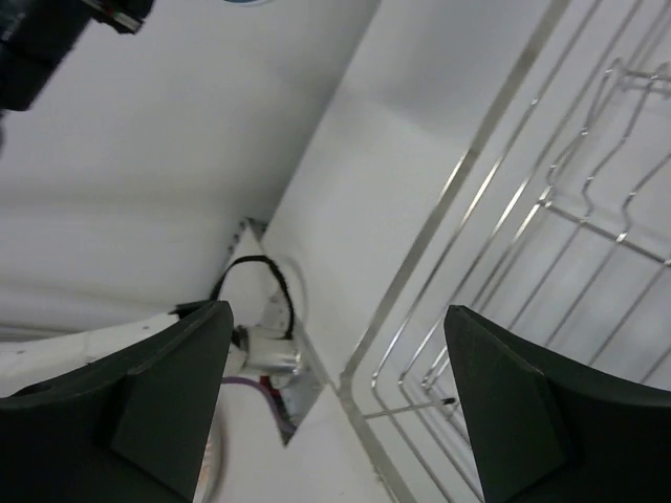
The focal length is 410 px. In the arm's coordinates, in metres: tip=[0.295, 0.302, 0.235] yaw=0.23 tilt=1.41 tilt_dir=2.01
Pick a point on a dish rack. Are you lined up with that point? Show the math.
Dish rack: pixel (546, 233)
Going straight down, the gripper lands at: (609, 381)
Offset right in the picture ≈ -0.014 m
Offset up in the picture ≈ 0.121 m
Picture right, in the arm's axes = (cos(yaw), sin(yaw)) = (cos(0.23), sin(0.23)) = (0.974, 0.228)
Picture up, in the arm's axes = (-sin(yaw), cos(yaw)) = (-0.228, 0.974)
Move = offset right × picture right + offset up × picture up = -0.014 × (0.974, 0.228) + 0.121 × (-0.228, 0.974) = (-0.041, 0.115) m
Goal = tip + move = (0.295, 0.302) + (-0.041, 0.115) = (0.254, 0.417) m
Length of the move = √((-0.041)² + 0.115²) = 0.122 m
Lined up (within 0.02 m)? 0.122 ≥ 0.02, so no
